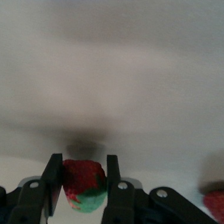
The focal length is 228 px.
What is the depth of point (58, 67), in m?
0.135
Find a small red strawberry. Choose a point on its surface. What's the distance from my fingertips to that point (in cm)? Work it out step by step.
Where the fingertips would meet: pixel (85, 168), depth ≈ 16.4 cm
Small red strawberry: pixel (84, 179), depth ≈ 13.9 cm
Ahead = object depth - fingertip depth = 13.9 - 16.4 = -2.5 cm
Right of the fingertips ≈ 0.1 cm
Down from the fingertips ≈ -0.2 cm
Straight-line distance = sqrt(ahead^2 + right^2 + down^2) = sqrt((-2.5)^2 + 0.1^2 + (-0.2)^2) = 2.5 cm
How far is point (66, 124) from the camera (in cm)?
15.5
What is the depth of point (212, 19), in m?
0.119
